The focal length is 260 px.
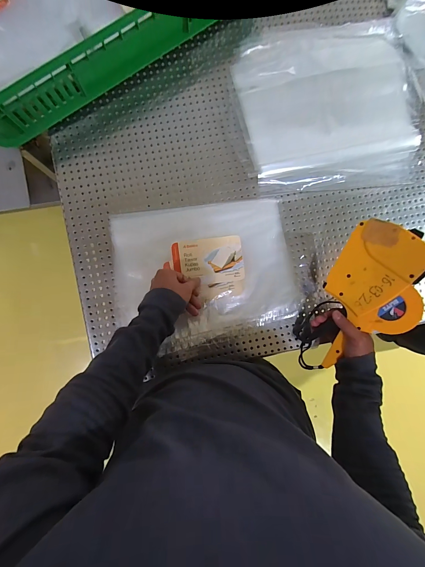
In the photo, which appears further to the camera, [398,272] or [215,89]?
[215,89]

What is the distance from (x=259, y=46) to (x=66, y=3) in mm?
338

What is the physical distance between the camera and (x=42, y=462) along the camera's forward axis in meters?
0.258

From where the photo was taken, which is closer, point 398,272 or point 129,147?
point 398,272

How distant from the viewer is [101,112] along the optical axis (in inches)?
20.38

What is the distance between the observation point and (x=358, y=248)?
1.410 feet

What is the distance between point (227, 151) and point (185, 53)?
207 mm

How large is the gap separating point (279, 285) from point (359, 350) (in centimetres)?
17.3

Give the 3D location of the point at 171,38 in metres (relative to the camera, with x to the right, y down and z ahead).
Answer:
(-0.077, -0.462, 0.513)

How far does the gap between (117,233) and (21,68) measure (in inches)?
12.23

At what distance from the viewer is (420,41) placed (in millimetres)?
517

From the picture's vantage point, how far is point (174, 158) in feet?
1.708

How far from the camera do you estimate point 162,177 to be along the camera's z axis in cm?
51.7

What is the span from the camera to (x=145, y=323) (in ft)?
1.209

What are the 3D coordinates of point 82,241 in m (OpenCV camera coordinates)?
(-0.245, -0.078, 0.506)

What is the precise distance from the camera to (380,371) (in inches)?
60.24

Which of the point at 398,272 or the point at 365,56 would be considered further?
the point at 365,56

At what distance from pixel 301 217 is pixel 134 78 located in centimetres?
41.9

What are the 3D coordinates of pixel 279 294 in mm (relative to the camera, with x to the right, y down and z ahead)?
(127, 23, 489)

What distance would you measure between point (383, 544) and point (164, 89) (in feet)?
2.277

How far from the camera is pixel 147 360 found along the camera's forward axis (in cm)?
37.5
